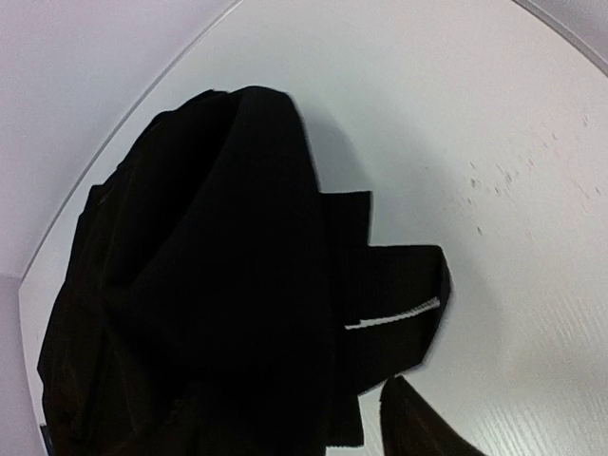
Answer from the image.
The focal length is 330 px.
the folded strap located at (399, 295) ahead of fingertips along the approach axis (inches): 4.0
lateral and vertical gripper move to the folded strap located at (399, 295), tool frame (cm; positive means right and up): (+6.5, -4.3)
